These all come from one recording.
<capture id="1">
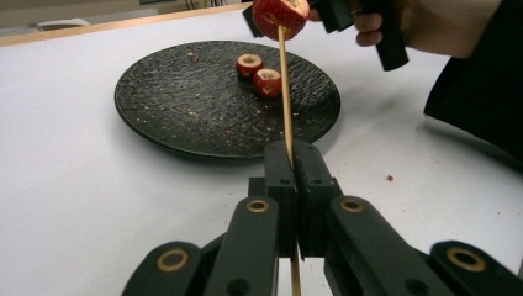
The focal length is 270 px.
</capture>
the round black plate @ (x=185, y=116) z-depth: 0.232 meters
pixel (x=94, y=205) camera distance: 0.173 meters
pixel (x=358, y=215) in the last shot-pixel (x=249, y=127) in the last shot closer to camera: Pixel (x=358, y=215) in the last shot
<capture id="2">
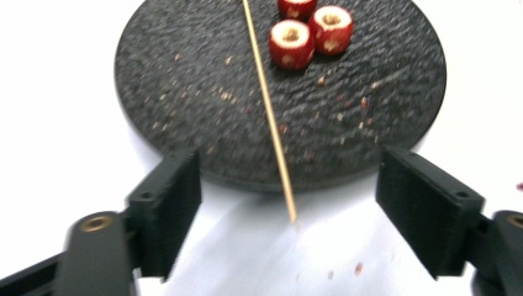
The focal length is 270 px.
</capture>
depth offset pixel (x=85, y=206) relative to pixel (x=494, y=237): 0.084 meters
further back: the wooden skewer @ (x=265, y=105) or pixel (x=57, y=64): Pixel (x=57, y=64)
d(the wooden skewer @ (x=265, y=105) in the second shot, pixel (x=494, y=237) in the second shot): 0.124 meters
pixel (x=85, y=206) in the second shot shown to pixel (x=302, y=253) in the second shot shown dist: 0.120 meters
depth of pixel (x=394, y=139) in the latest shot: 0.143 meters
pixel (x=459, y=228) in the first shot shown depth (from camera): 0.185 meters
